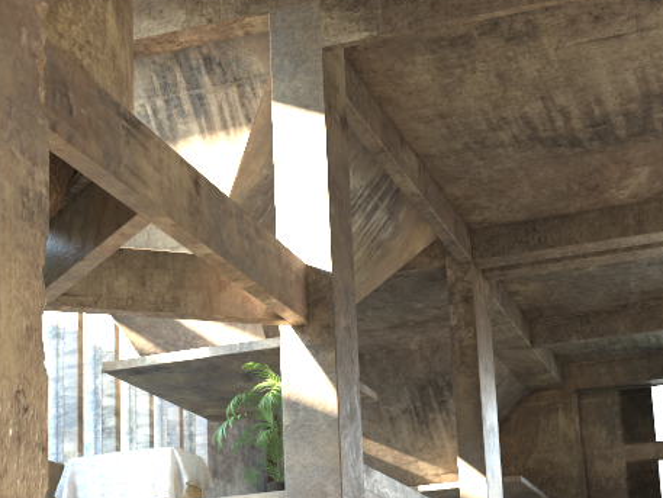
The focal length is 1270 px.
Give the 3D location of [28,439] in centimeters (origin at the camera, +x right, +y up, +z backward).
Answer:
(-155, -97, -658)

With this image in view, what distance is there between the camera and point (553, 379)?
92.7 ft

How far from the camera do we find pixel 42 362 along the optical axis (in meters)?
6.85

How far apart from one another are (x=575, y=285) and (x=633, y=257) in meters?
2.97

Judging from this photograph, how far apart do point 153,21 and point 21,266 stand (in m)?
8.92

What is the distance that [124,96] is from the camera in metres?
10.6

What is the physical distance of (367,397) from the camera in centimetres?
1832

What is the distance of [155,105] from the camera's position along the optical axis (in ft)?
52.0

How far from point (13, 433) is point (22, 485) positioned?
0.27 m

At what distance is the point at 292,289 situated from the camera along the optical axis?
13104mm

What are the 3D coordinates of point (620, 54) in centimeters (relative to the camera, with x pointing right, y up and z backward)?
(353, 235, -1588)

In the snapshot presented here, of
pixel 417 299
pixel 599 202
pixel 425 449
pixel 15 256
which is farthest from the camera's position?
pixel 425 449

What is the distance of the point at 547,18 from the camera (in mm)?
15081

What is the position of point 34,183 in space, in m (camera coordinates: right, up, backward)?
(-1.58, 0.33, -7.12)

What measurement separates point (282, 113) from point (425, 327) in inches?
416

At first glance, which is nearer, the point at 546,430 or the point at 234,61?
the point at 234,61

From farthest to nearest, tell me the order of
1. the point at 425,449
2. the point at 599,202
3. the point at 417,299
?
the point at 425,449
the point at 417,299
the point at 599,202

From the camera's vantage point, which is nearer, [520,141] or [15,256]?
[15,256]

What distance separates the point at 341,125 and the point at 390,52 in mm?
1577

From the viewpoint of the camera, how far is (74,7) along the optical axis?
10035mm

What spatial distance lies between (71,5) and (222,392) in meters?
8.65

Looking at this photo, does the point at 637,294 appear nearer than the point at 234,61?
No

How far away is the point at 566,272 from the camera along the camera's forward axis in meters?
23.2
